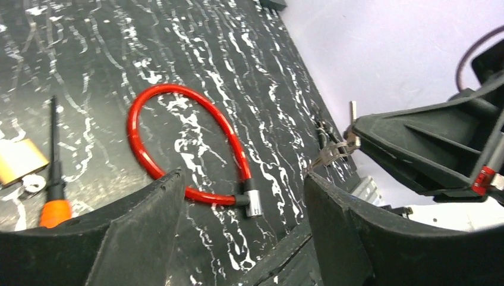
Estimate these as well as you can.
Input: How far should you strafe to line up with the padlock (meters)?
Output: I need to move sideways to line up with the padlock, and the move is 0.207 m to the left.
Input: What is the depth gap between the gripper fingertips and the padlock, along the approach direction only (meters)?
Output: For the fingertips to be even with the padlock, the arm must advance 0.058 m.
